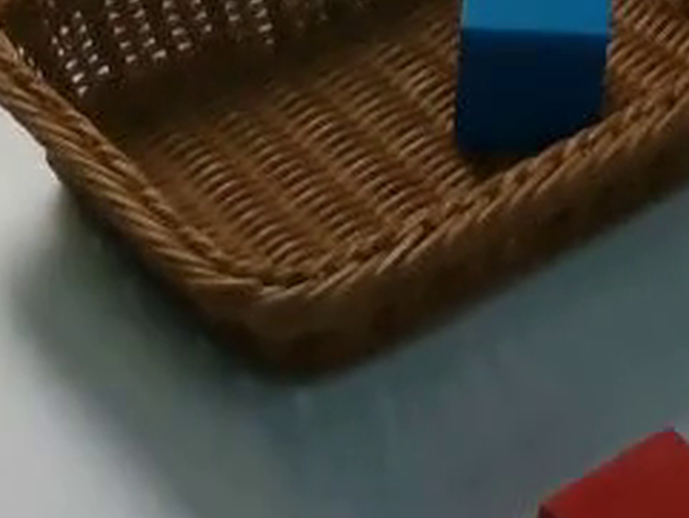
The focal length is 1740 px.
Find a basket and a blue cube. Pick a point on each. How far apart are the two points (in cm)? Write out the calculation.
Basket: at (250, 301), depth ≈ 50.4 cm
Blue cube: at (533, 38), depth ≈ 59.1 cm
Difference in the image plane ≈ 13.2 cm
Depth difference = 59.1 - 50.4 = 8.7 cm
Distance = √(difference in the image plane² + depth difference²) = √(13.2² + 8.7²) = 15.8 cm
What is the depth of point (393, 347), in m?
0.577
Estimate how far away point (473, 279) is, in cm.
58.0
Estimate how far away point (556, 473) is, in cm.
54.1
